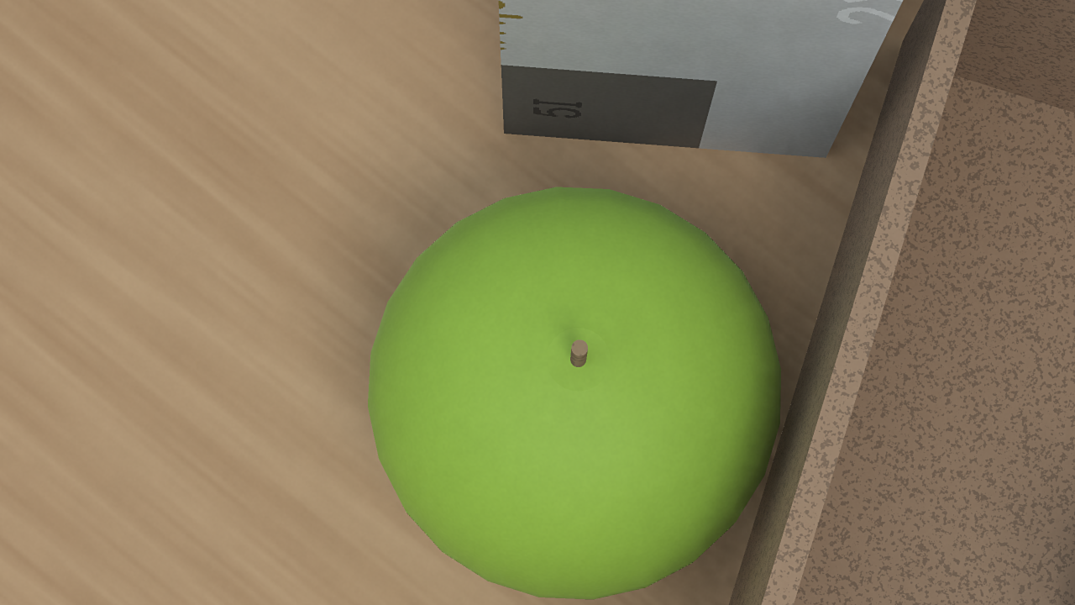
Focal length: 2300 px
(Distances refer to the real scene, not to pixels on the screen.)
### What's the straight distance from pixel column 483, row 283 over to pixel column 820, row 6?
roughly 68 millimetres

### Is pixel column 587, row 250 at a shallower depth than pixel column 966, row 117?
yes

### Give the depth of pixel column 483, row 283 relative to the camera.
roughly 364 millimetres

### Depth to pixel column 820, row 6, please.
roughly 345 millimetres

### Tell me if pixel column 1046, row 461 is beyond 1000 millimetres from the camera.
no

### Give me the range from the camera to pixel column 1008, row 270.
roughly 422 millimetres

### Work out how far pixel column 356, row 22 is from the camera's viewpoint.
roughly 434 millimetres

